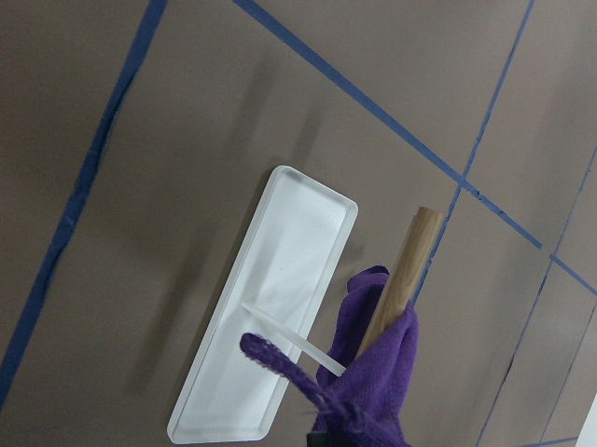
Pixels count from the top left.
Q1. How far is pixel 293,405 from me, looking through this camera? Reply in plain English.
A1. Maybe 44.8 centimetres.

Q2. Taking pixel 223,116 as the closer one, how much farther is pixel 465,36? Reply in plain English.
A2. About 15.8 centimetres.

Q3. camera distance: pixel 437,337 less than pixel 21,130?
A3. no

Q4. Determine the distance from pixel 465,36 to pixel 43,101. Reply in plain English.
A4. Best guess: 42.2 centimetres.

